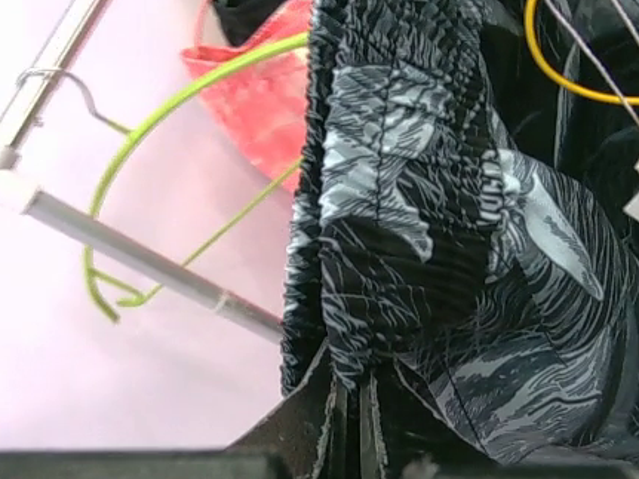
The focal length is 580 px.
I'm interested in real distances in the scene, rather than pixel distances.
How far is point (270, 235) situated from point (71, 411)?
320mm

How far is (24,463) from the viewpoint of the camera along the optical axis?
3.5 cm

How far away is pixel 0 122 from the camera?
40.9 cm

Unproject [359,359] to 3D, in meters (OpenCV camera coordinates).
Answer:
(0.008, 0.023, 0.111)

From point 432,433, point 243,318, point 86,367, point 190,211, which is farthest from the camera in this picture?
point 190,211

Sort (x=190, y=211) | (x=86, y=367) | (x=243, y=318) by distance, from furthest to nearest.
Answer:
(x=190, y=211) → (x=86, y=367) → (x=243, y=318)

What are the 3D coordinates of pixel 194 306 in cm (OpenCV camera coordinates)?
(-15.2, 8.3, 72.5)

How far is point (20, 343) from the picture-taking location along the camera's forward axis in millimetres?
621

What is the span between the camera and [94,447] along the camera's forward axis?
0.647 metres

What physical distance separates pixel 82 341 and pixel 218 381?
17.0cm

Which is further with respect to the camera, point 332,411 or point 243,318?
point 243,318

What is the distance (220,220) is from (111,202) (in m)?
0.132

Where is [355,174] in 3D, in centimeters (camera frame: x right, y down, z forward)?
(0.7, -1.2, 10.7)

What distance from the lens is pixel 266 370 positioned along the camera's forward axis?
2.520 ft

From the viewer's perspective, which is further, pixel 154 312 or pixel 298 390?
pixel 154 312

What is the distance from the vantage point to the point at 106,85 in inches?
27.39

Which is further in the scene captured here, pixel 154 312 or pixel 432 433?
pixel 154 312

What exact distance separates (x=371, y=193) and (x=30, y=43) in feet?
2.187

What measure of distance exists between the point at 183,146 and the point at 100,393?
0.309m

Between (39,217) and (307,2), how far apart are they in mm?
314

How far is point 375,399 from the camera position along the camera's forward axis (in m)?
0.097

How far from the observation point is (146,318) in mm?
693

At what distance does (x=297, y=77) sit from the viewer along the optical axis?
0.622 m
